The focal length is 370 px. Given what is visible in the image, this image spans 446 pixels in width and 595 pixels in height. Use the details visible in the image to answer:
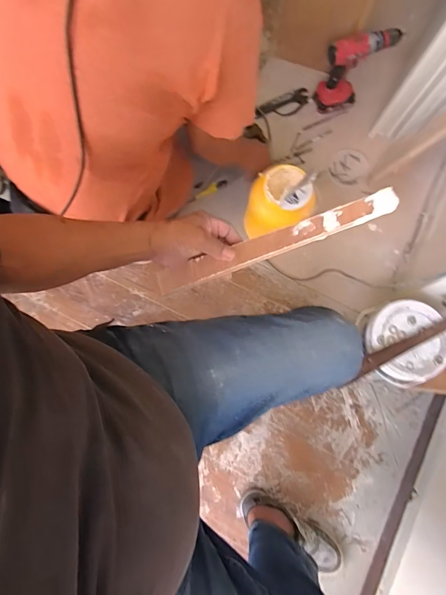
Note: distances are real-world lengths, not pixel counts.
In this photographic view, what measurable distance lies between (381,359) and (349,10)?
36.38 inches

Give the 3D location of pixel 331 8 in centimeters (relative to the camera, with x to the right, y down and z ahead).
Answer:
(29.4, -78.0, 101.2)

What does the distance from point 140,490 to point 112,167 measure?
49.0 centimetres

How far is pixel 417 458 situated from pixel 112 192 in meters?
0.928

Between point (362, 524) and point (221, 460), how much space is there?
1.229 ft

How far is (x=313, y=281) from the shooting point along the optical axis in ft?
3.298

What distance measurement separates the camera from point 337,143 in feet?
3.678

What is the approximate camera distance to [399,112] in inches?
40.56

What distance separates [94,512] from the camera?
277 millimetres

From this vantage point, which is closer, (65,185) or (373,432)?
(65,185)

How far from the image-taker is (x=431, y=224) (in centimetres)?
104.6

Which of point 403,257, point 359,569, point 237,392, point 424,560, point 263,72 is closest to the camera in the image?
point 237,392

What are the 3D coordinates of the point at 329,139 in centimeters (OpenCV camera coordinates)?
(32.0, -47.7, 112.9)

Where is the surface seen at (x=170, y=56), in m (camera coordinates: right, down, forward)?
(-0.069, -0.319, 0.496)

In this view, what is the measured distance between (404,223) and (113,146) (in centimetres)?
85.5

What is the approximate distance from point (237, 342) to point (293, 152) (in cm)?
80.9

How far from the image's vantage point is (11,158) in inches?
26.30

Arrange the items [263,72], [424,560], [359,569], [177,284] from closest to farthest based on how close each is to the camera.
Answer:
1. [177,284]
2. [424,560]
3. [359,569]
4. [263,72]

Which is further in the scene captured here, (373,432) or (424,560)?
(373,432)

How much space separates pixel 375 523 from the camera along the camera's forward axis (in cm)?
90.7

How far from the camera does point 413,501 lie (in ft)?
2.817

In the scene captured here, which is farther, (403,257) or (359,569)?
(403,257)

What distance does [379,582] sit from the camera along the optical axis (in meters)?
0.830
